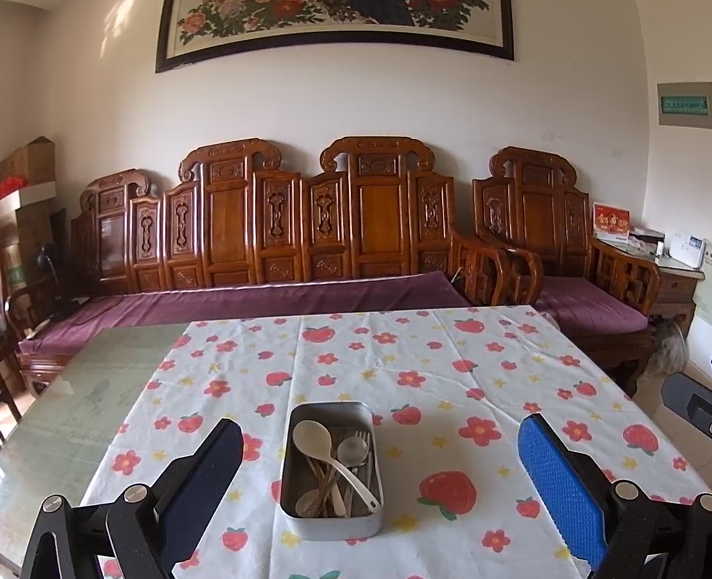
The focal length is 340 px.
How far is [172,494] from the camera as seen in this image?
6.6cm

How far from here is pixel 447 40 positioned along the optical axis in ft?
4.315

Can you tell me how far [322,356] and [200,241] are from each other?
3.604 ft

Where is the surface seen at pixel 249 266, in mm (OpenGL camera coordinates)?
(-490, 110, -1536)

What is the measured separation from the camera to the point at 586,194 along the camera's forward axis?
1521 millimetres

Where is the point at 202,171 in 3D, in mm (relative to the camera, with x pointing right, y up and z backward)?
(-737, 577, -1470)

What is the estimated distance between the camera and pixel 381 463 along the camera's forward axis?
45.2 cm

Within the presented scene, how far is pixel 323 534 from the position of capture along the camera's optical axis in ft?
1.057

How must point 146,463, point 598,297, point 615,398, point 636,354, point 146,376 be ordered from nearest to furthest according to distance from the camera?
point 146,463 < point 615,398 < point 146,376 < point 636,354 < point 598,297

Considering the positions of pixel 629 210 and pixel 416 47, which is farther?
pixel 629 210

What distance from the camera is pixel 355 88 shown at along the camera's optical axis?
142.0cm

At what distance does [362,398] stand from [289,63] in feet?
5.015

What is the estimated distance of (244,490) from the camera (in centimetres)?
40.1

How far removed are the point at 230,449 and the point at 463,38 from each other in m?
1.864

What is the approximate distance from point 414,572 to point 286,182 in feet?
4.947

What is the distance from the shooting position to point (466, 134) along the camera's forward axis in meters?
1.499

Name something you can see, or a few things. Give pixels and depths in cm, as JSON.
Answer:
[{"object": "rectangular metal tin", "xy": [331, 521], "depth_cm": 31.1}, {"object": "cream plastic spoon", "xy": [325, 455], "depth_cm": 44.1}, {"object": "metal spoon", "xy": [352, 450], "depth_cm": 44.7}, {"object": "strawberry-print tablecloth", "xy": [493, 390], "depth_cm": 59.2}]

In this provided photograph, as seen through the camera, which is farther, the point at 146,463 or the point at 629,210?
the point at 629,210
